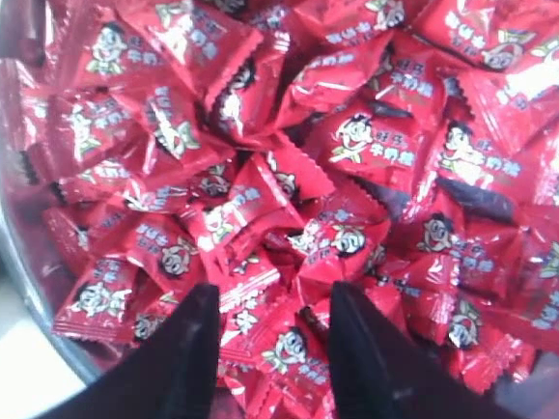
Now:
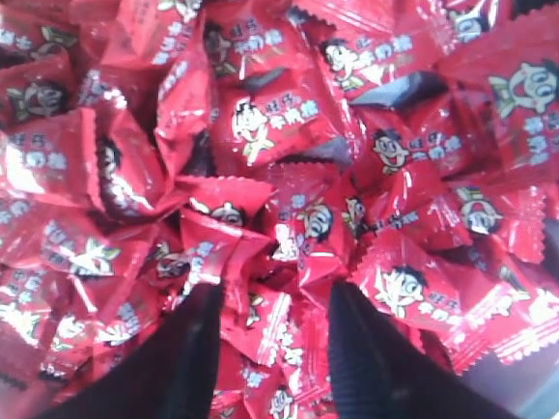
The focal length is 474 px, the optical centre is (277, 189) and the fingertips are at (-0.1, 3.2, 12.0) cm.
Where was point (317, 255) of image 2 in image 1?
[328, 263]
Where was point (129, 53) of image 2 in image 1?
[317, 18]
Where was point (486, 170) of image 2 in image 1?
[493, 302]
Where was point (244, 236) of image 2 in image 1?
[286, 208]
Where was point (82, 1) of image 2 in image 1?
out of view
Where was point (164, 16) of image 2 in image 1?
[364, 13]
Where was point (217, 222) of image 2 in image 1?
[275, 183]
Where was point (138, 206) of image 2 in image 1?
[233, 127]
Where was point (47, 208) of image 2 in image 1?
[170, 75]
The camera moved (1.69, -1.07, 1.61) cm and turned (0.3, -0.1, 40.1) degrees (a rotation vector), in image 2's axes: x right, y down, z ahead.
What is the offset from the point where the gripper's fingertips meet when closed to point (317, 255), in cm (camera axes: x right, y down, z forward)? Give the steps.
In image 1: (328, 263)
Lens distortion: small
With the camera's turn undone = (328, 263) rotated by (-0.3, 0.1, -40.1) degrees = (365, 215)
Shift in x = 365 - 317 = 48 px
Pixels from centre = 365 - 277 = 88 px
Depth = (focal length * move right - pixels from centre * move ahead) / shift = (474 * 1.69 - 88 * 1.61) / 48 = (801.06 - 141.68) / 48 = 659.38 / 48 = 13.7 cm
Right of the camera = (x - centre x) * depth / focal length = (317 - 277) * 13.7 / 474 = 1.2 cm
Down from the camera = (y - centre y) * depth / focal length = (255 - 189) * 13.7 / 474 = 1.9 cm
Offset = (right, down, depth) - fingertips = (1.2, 1.9, 13.7) - (-0.1, 3.2, 12.0) = (1.3, -1.3, 1.7) cm
If I closed now, would that point be between the fingertips? no
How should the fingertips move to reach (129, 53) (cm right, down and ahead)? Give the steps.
In image 1: (317, 18)
Lens distortion: small
With the camera's turn undone = (317, 18) rotated by (-0.3, 0.1, -40.1) degrees = (199, 35)
Shift in x = 199 - 129 = 70 px
Pixels from centre = 199 - 277 = -78 px
Depth = (focal length * move right - pixels from centre * move ahead) / shift = (474 * 1.69 - (-78) * 1.61) / 70 = (801.06 - (-125.58)) / 70 = 926.64 / 70 = 13.2 cm
Right of the camera = (x - centre x) * depth / focal length = (129 - 277) * 13.2 / 474 = -4.1 cm
Down from the camera = (y - centre y) * depth / focal length = (53 - 189) * 13.2 / 474 = -3.8 cm
Offset = (right, down, depth) - fingertips = (-4.1, -3.8, 13.2) - (-0.1, 3.2, 12.0) = (-4.0, -7.0, 1.2) cm
If I closed now, would that point be between the fingertips? no
